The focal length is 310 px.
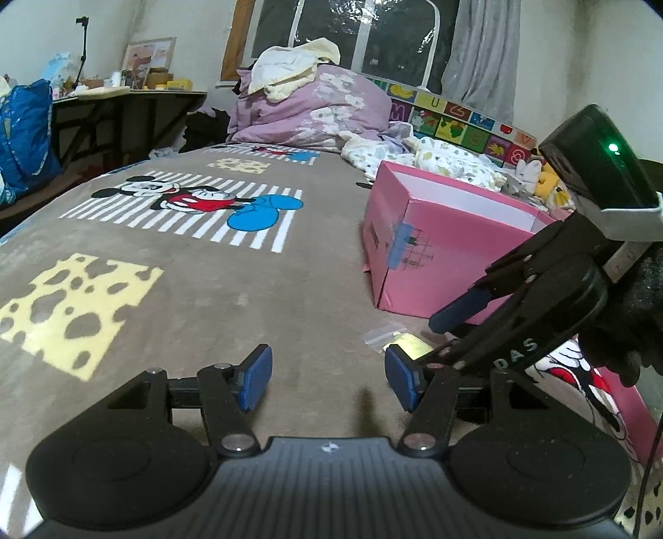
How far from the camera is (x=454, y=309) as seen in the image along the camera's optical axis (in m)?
0.233

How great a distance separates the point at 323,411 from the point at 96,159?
2.078m

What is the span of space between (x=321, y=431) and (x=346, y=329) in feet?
0.326

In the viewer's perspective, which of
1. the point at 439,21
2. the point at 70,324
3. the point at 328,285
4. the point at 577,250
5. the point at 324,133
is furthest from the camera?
the point at 439,21

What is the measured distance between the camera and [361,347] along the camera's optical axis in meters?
0.233

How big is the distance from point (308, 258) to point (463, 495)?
31.2 cm

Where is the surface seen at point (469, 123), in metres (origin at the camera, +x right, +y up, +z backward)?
(0.844, 0.918, -1.570)

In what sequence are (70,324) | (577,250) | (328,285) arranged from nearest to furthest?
1. (577,250)
2. (70,324)
3. (328,285)

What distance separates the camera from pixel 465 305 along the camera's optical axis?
0.226m

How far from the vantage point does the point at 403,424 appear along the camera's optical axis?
0.175 metres

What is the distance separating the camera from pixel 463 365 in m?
0.138

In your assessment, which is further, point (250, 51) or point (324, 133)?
point (250, 51)

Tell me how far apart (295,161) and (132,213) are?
1.984ft

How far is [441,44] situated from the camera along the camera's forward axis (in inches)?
52.81

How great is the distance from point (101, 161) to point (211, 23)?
3.608 feet

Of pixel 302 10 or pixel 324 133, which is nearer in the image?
pixel 324 133

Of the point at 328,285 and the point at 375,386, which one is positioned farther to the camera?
the point at 328,285

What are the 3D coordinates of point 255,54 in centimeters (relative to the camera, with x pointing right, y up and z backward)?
(-44.3, 132.7, -146.9)

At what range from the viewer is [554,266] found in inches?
5.58

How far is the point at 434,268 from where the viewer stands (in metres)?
0.261

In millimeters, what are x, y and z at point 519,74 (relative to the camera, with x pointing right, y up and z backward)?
(1225, 1302, -1399)

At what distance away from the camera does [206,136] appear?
1380mm

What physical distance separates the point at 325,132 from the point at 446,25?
1156mm
